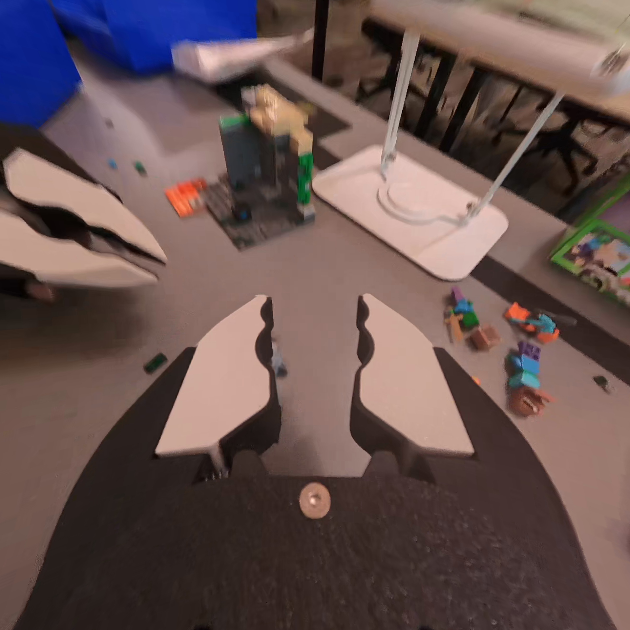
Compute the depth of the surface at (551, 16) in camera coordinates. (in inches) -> ~6.4 in
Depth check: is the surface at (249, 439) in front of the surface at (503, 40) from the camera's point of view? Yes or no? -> yes
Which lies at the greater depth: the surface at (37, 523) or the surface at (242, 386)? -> the surface at (37, 523)
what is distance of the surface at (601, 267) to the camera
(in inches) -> ~11.1 in
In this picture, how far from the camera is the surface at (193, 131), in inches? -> ~15.4 in
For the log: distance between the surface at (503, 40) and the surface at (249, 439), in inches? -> ~11.4 in
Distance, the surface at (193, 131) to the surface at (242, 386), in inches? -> ~18.0 in
